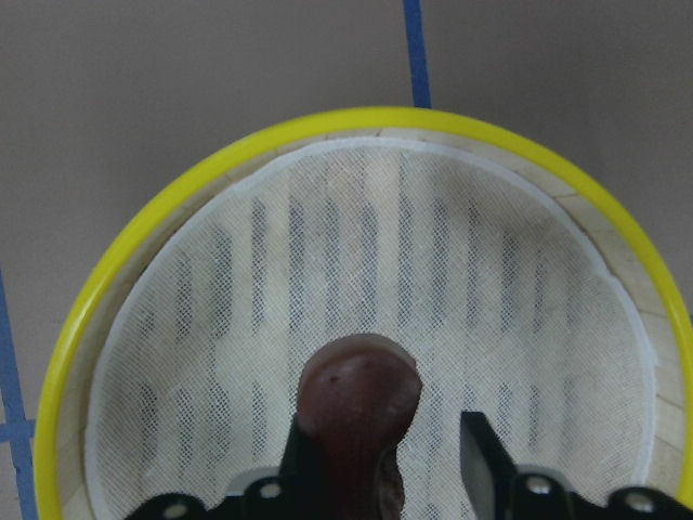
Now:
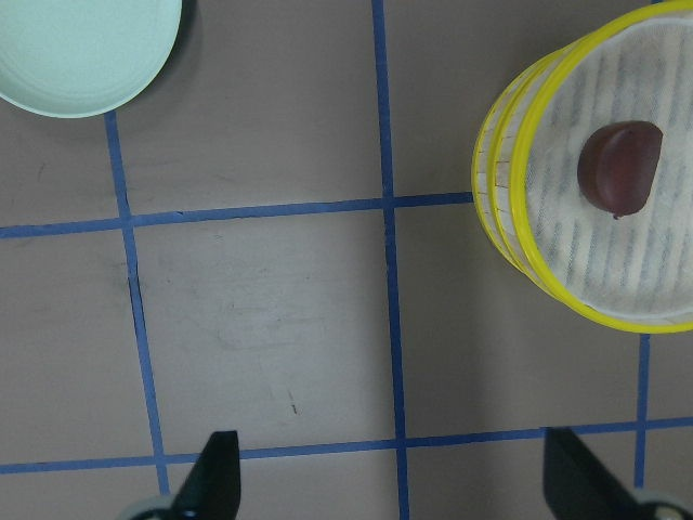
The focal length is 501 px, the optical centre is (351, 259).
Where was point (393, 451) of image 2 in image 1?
out of view
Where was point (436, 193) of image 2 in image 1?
hidden
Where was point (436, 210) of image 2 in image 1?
hidden
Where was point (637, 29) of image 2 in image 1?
[305, 159]
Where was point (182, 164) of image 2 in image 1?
out of view
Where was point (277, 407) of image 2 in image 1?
out of view
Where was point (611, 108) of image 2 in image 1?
[288, 300]
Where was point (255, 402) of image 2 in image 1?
out of view
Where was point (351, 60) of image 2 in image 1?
out of view
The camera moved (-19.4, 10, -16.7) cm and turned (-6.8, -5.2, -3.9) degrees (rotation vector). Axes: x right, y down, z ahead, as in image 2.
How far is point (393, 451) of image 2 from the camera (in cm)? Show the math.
Match in image 1: out of view, so can't triangulate
Depth ≈ 50.0 cm
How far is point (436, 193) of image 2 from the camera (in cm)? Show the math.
Match in image 1: hidden, so can't triangulate
Depth ≈ 45.8 cm
